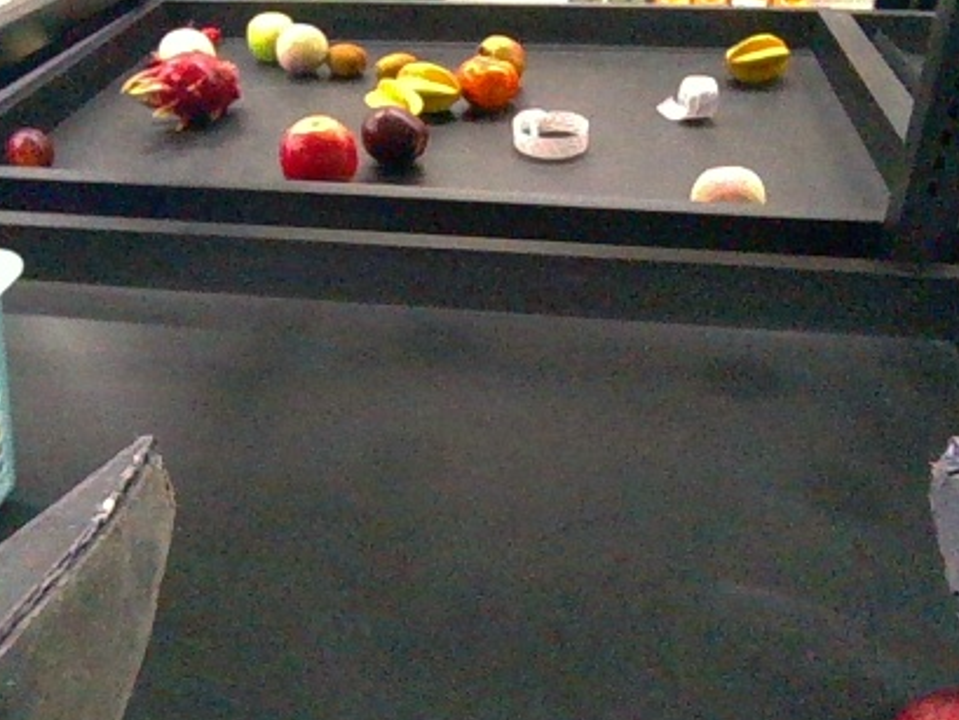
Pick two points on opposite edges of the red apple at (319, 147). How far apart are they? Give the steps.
True size ≈ 9.1 cm
Endpoints: (280, 147), (357, 147)
Size in the image = 357 - 280 = 77 px
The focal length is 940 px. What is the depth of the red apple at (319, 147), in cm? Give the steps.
Distance from the camera = focal length × true size / size in the image = 940 × 9.1 / 77 = 111.1 cm
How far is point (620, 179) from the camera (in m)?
1.128
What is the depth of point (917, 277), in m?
0.808
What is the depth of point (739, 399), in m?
0.763
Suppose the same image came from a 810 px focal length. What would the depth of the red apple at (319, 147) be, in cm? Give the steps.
Distance from the camera = focal length × true size / size in the image = 810 × 9.1 / 77 = 95.7 cm
